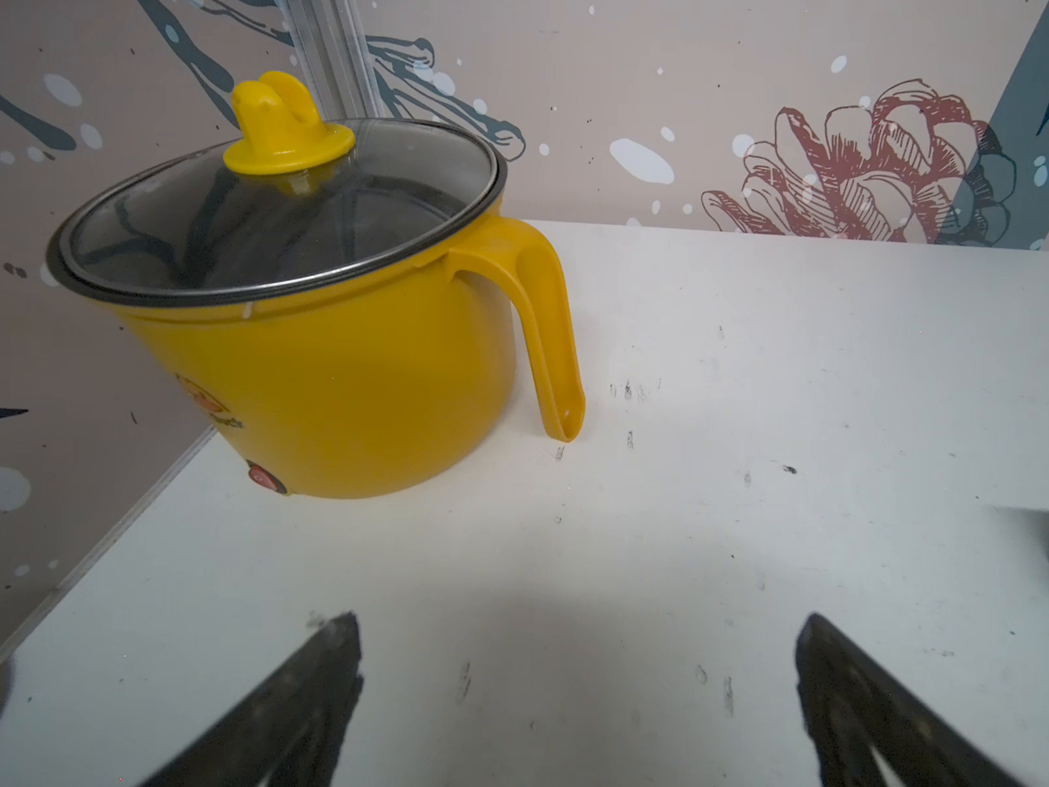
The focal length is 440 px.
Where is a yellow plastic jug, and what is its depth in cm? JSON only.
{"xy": [311, 271], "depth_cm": 14.0}
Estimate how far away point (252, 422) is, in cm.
17.4
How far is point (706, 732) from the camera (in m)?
0.155
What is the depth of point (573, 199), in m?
0.448
